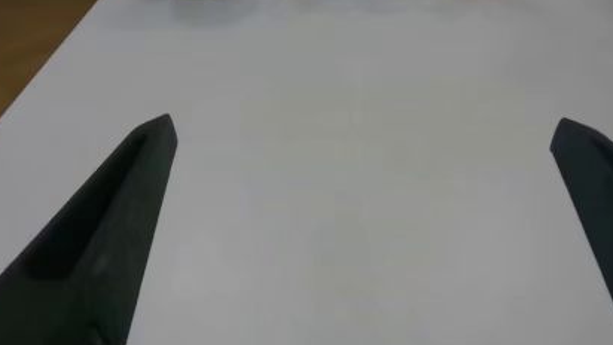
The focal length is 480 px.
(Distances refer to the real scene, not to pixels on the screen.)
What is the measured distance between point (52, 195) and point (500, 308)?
27.2cm

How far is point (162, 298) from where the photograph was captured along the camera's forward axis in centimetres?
25.4

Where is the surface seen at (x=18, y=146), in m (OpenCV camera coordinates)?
(-0.201, -0.018, 0.342)

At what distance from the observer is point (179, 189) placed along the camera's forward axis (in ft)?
1.011

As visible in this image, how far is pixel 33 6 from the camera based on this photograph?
213.3 cm

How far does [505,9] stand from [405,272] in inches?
13.06

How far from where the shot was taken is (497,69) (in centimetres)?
39.1

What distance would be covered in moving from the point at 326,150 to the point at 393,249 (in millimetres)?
89

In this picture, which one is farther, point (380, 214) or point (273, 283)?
point (380, 214)

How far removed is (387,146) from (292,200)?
7.9cm

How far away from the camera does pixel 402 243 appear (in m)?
0.272

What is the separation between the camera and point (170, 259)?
0.272 meters

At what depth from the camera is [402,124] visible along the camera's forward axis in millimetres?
345

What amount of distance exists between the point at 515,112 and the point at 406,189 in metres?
0.119

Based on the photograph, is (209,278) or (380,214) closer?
(209,278)

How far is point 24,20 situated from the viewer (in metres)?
2.053

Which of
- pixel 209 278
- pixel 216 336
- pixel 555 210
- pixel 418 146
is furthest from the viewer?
pixel 418 146

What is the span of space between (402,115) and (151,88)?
0.200m

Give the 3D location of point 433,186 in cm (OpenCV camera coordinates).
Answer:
(8.0, 0.9, 30.1)

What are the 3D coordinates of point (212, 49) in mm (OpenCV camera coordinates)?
(-83, -109, 425)

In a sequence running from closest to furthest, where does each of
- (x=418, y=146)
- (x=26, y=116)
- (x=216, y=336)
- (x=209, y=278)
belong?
(x=216, y=336)
(x=209, y=278)
(x=418, y=146)
(x=26, y=116)

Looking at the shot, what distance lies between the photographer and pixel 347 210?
29.1 centimetres
